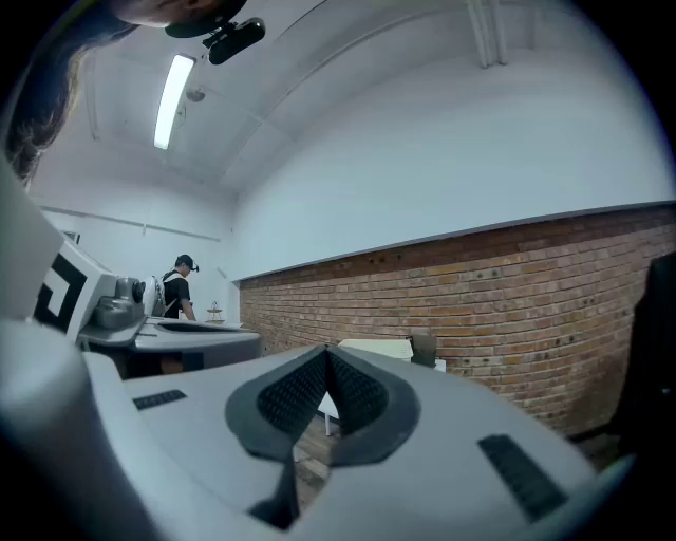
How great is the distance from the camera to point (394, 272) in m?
0.966

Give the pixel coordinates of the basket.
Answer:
(373,348)

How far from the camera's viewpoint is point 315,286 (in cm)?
133.3

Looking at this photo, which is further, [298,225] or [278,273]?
[278,273]

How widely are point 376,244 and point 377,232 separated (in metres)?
0.071

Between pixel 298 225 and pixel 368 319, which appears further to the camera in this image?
pixel 298 225

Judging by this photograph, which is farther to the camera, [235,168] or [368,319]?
[235,168]

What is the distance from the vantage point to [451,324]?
2.397 feet

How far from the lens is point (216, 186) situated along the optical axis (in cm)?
211.8

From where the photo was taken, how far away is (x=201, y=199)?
1.937 meters

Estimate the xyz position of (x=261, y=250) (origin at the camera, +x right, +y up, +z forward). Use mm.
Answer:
(-820, 205, 1658)

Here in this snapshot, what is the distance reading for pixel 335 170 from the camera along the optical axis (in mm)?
1142

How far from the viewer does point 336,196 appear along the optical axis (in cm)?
111.6

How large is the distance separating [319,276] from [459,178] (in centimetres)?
117.3

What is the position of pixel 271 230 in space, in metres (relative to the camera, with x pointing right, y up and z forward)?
(-0.665, 0.403, 1.571)

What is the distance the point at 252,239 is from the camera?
1.809 meters

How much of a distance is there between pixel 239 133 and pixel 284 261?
1675mm

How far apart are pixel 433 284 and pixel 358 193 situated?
0.743m
